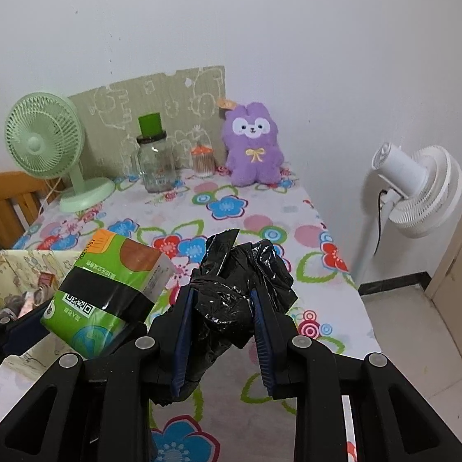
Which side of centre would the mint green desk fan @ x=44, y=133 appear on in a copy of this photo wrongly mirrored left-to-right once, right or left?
right
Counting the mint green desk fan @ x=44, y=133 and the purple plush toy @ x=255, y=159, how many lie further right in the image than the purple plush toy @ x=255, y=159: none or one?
none
